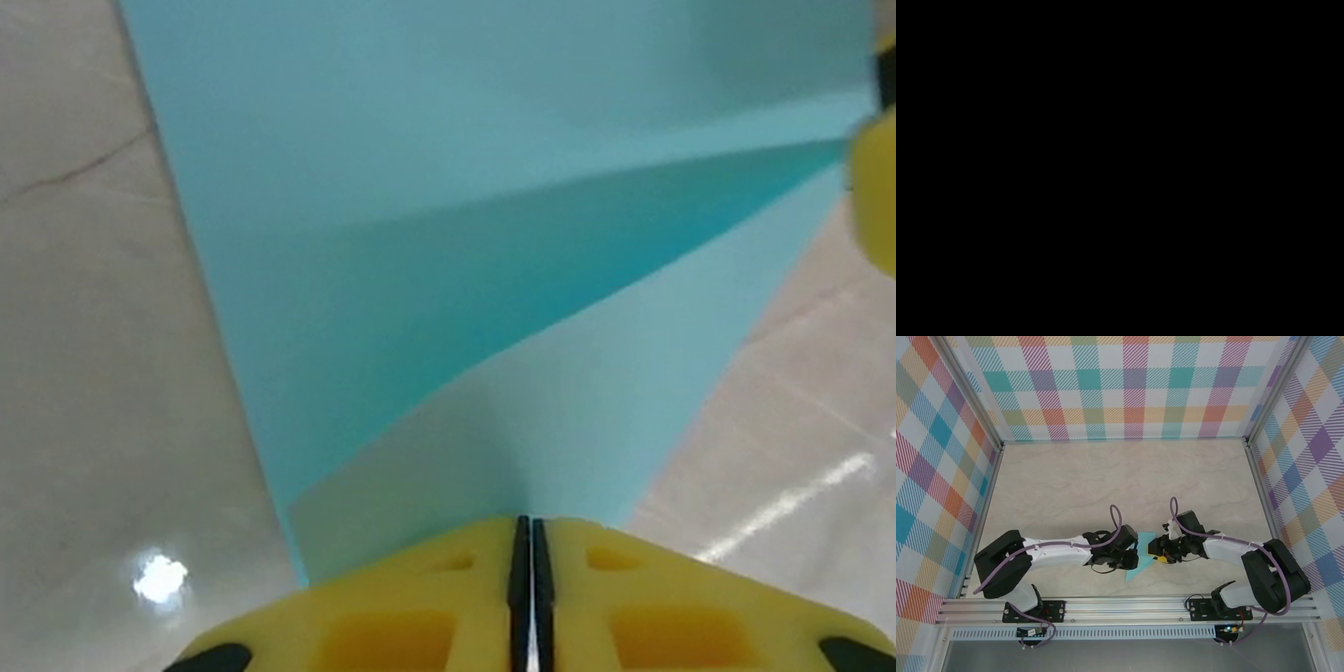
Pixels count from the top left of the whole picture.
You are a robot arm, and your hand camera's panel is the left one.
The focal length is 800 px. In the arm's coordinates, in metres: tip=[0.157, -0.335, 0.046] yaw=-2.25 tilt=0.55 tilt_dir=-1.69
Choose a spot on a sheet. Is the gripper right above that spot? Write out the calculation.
Sheet: at (496, 71)
Where the gripper would land: (436, 461)
Gap right in the picture ≈ 0.009 m
Gap up in the picture ≈ 0.057 m
Picture right, in the arm's axes = (cos(yaw), sin(yaw)) = (cos(-2.25), sin(-2.25)) = (-0.628, -0.778)
Picture up, in the arm's axes = (-sin(yaw), cos(yaw)) = (0.778, -0.628)
Move = gap right · picture right + gap up · picture up = 0.009 · (-0.628, -0.778) + 0.057 · (0.778, -0.628) = (0.039, -0.043) m
Target = tip + move = (0.157, -0.335) + (0.039, -0.043) = (0.196, -0.378) m
Length of the move = √(0.039² + (-0.043)²) = 0.058 m
Lined up (within 0.02 m)? 0.058 ≥ 0.02, so no
